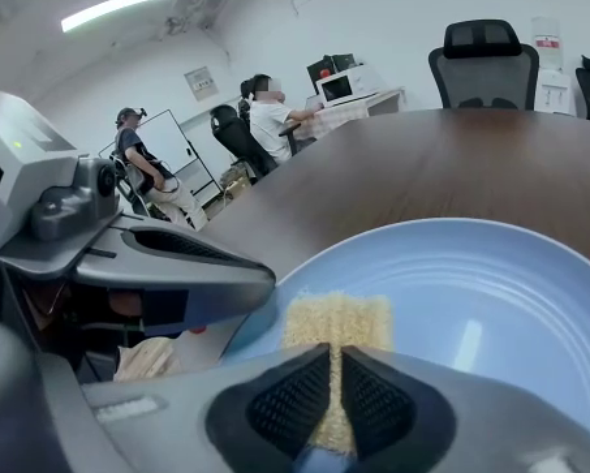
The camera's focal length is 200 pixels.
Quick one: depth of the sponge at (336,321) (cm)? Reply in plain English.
The estimated depth of the sponge at (336,321) from the camera is 11.4 cm.
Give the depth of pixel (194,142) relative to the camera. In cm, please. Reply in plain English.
Pixel (194,142) lies at roughly 335.7 cm from the camera.
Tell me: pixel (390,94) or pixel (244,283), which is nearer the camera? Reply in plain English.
Weighing pixel (390,94) against pixel (244,283) for camera distance, the nearer is pixel (244,283).
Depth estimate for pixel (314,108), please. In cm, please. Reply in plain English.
The range from the camera to pixel (314,108) is 177.8 cm.
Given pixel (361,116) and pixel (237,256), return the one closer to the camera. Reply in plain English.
Out of pixel (361,116) and pixel (237,256), closest to the camera is pixel (237,256).
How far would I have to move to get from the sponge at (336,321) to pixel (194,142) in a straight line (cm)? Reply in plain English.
Going straight from the sponge at (336,321) to pixel (194,142) covers 413.2 cm.
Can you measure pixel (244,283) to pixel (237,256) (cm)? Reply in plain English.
From pixel (244,283) to pixel (237,256) it is 2.9 cm.
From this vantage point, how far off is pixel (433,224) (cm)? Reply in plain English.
Relative to the camera, pixel (433,224) sits at a depth of 11.6 cm.
